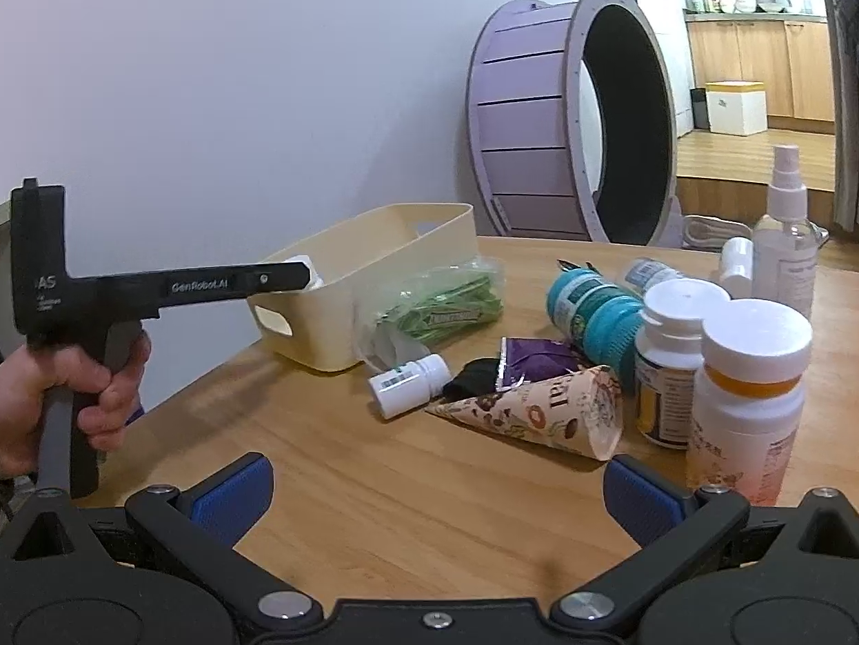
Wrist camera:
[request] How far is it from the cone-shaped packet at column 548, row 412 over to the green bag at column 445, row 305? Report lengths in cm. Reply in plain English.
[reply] roughly 14.3 cm
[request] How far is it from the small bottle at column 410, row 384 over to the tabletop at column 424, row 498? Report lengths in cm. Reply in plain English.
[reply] roughly 7.7 cm
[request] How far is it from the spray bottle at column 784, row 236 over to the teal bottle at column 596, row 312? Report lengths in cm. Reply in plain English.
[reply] roughly 11.9 cm
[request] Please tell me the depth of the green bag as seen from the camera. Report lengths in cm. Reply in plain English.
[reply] Maybe 36.5 cm.
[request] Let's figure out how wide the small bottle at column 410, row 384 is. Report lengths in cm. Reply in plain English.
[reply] Something like 2.7 cm.
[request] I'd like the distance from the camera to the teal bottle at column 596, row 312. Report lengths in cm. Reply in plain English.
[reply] 29.3 cm.
